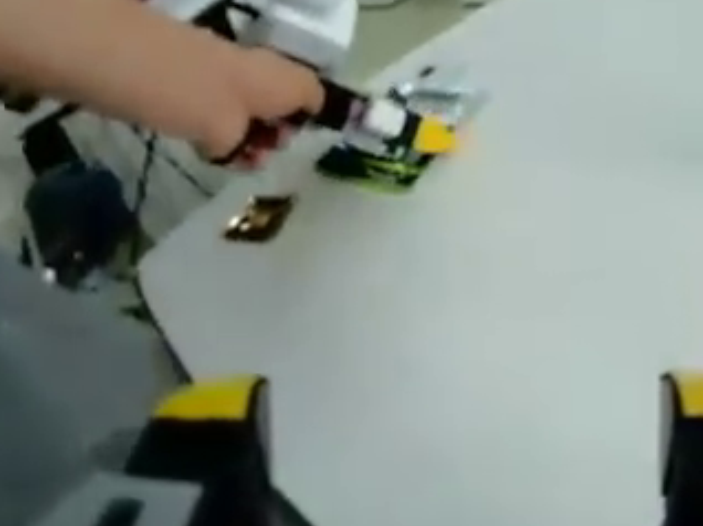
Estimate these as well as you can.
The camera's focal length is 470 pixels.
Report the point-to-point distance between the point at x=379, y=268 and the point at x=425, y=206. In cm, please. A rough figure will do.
6

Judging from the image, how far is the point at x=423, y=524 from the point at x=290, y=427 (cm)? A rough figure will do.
9

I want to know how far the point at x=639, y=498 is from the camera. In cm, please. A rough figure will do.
15

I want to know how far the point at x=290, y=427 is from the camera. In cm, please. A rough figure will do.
25

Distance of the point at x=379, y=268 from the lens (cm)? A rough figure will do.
31

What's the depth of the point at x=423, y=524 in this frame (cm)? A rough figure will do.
19

